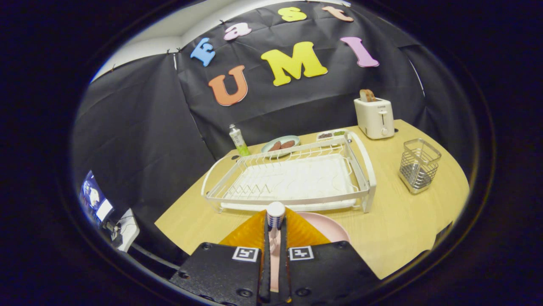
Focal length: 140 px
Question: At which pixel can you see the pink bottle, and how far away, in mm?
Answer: I can't answer that: there isn't a pink bottle in the photo.

Question: Which of the spot at (196, 66) and the spot at (259, 202) is at the front, depth-wise?
Answer: The spot at (259, 202) is nearer the lens.

Question: Is the spot at (385, 203) farther from the camera than the spot at (201, 126), or is it the other way around?
Answer: The farther one is the spot at (201, 126).

Question: Where in the image do you see a small dish, and how far from the camera (in mm)?
Answer: (332, 134), 631 mm

Question: From this vantage point, how far off is the white toaster in mm?
Answer: About 386 mm.

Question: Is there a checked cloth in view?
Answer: nope

